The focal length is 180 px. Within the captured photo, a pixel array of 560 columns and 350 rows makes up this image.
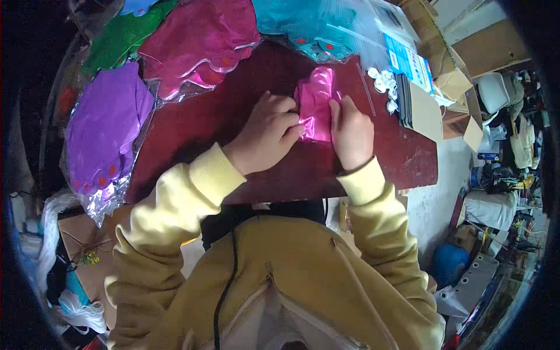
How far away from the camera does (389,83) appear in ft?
0.974

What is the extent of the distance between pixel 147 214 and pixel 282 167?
0.220m

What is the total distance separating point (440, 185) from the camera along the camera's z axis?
110.2cm

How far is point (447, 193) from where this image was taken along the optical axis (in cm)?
113.4

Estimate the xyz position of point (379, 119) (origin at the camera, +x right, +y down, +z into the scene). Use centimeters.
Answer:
(19.7, -10.7, 31.1)

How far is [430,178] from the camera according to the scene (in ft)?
1.119

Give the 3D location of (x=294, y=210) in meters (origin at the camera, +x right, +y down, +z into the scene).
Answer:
(0.023, 0.068, 0.319)

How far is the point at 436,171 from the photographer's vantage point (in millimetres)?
350

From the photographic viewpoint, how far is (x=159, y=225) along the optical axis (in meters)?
0.166

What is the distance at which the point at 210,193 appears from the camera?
20.0 cm

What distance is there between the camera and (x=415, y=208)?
41.54 inches

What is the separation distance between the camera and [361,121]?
0.228 metres

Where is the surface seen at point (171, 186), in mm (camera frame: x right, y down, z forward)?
(-127, 16, 179)
